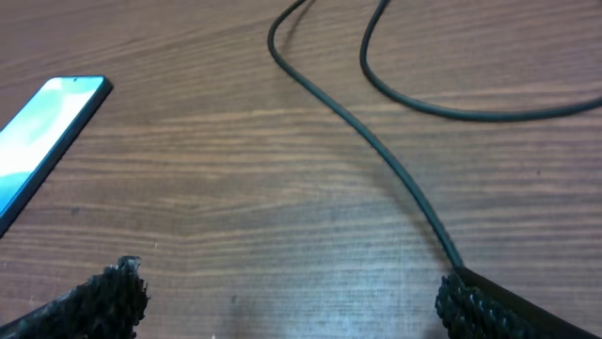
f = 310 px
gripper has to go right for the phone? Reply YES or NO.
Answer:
NO.
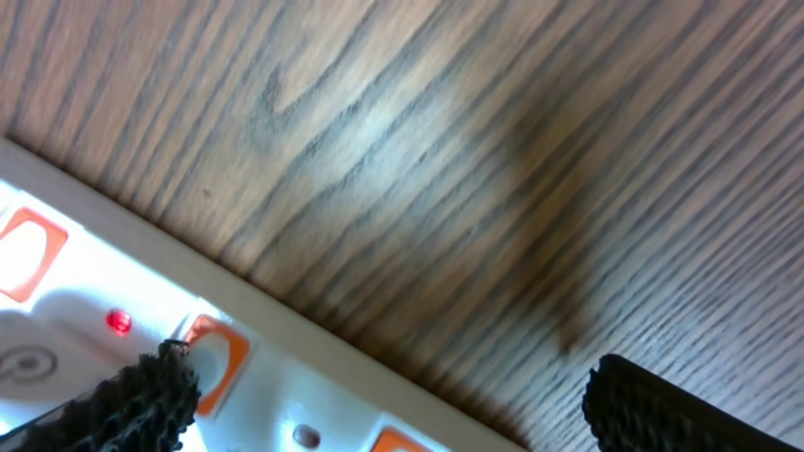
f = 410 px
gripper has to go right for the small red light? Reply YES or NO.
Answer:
NO.
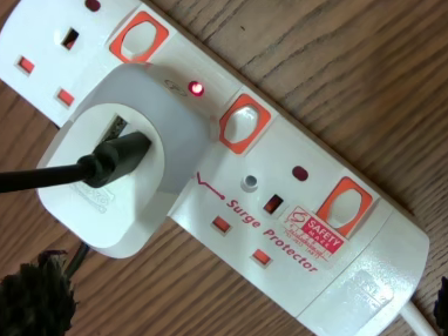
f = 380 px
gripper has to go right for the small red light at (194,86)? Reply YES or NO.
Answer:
NO.
